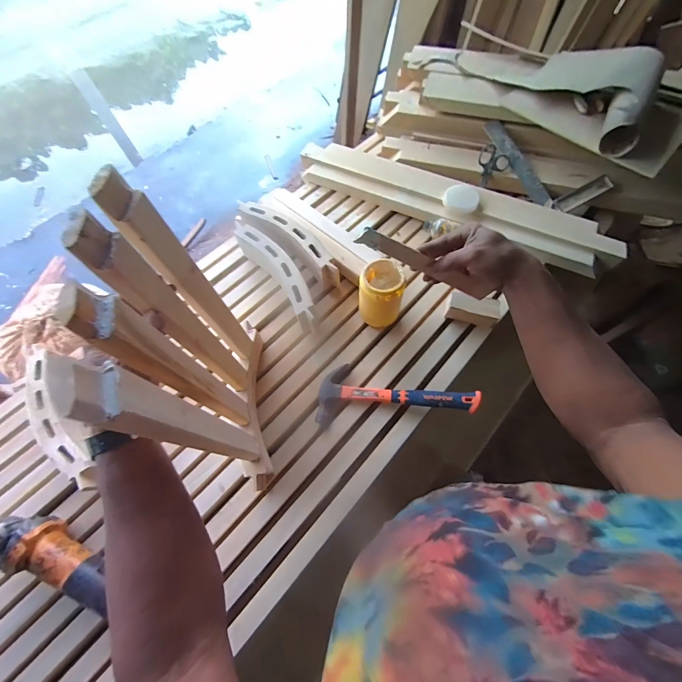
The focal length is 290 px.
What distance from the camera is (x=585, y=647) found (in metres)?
0.161

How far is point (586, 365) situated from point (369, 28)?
6.600 feet

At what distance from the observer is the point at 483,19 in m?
1.466

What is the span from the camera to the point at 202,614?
281 mm

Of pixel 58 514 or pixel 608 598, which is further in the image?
pixel 58 514

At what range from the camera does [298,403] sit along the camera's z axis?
2.117 feet

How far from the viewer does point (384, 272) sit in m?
0.635

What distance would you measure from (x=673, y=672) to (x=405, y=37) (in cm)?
206.4

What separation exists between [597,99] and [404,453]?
3.555ft

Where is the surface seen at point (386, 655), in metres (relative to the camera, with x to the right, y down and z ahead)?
(0.032, 0.223, 0.207)

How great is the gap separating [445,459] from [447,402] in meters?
0.184

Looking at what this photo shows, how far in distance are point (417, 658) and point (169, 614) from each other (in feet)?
0.730

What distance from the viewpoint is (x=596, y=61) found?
2.506 feet

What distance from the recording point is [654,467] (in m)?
0.273

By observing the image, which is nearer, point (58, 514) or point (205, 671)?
point (205, 671)

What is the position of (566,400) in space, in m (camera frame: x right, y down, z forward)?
(0.292, 0.077, 0.378)

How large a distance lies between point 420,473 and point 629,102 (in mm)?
1002

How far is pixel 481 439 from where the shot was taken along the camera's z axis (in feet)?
2.191

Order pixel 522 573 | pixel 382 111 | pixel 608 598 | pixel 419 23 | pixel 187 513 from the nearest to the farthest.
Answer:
pixel 608 598 → pixel 522 573 → pixel 187 513 → pixel 382 111 → pixel 419 23

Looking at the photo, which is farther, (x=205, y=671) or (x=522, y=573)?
(x=205, y=671)

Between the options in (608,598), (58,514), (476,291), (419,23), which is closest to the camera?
(608,598)

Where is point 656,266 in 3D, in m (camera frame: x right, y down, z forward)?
(1.324, -0.312, 1.226)

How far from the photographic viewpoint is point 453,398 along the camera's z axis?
0.573m
